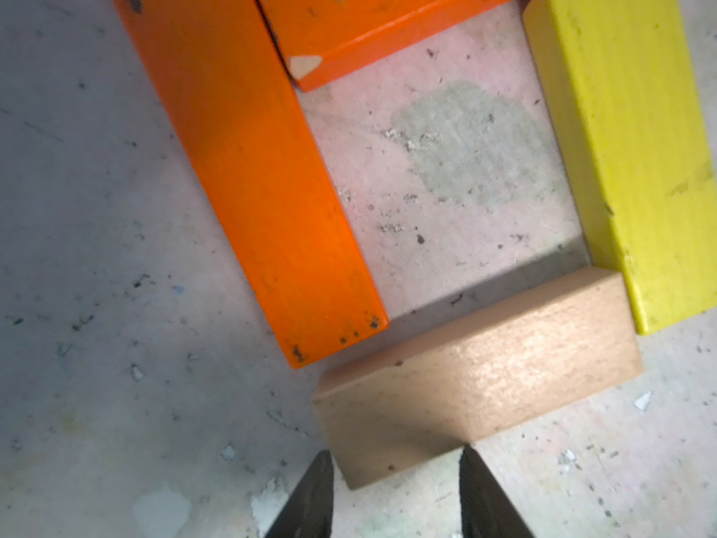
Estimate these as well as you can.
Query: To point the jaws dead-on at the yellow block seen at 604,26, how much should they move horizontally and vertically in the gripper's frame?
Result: 5.0 cm right and 10.2 cm up.
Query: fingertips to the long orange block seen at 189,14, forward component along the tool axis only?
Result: Close to 2.5 cm.
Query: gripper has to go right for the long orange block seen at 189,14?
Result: no
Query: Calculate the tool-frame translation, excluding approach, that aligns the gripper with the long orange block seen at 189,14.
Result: Move 4.5 cm left and 10.3 cm up.
